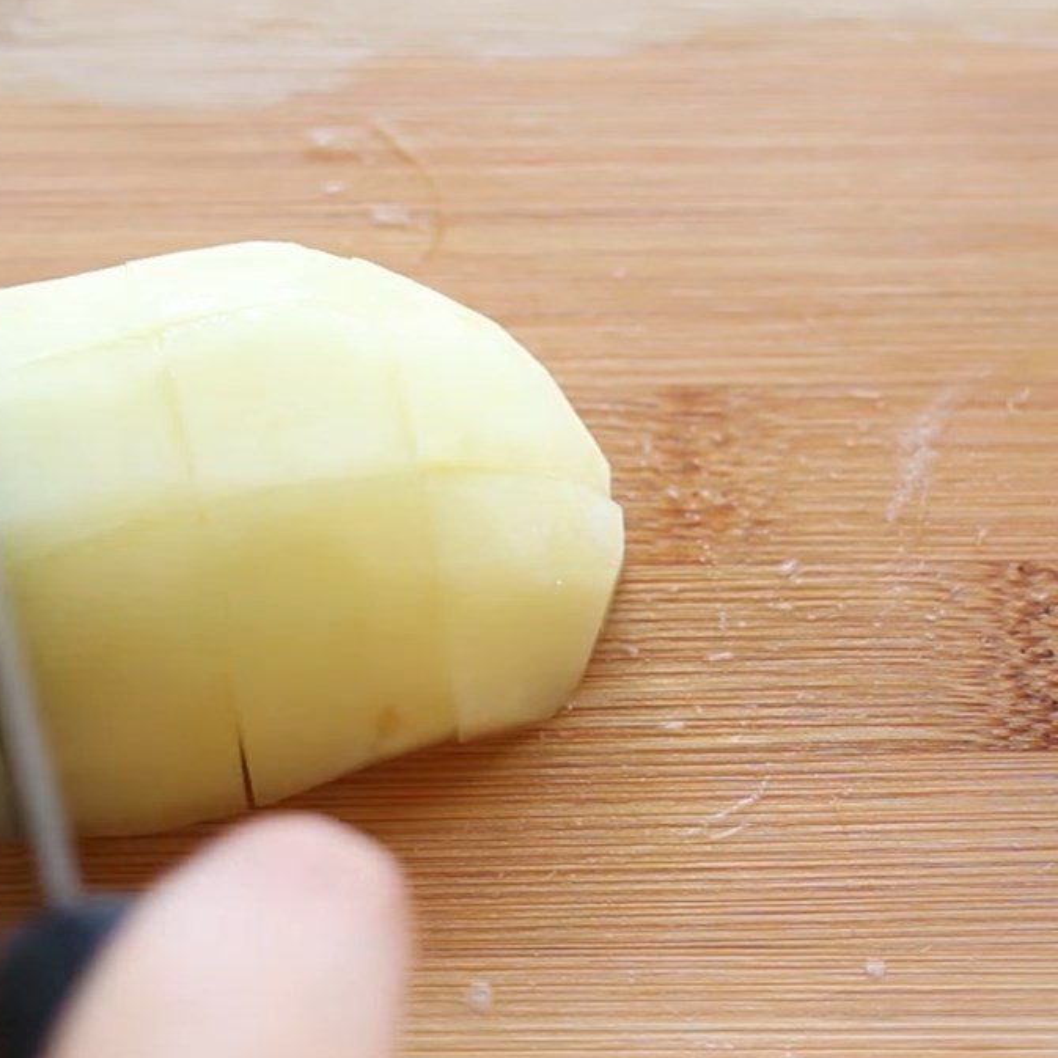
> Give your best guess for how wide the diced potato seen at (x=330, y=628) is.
Roughly 1.9 centimeters.
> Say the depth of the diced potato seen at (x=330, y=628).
Roughly 20.8 centimeters.
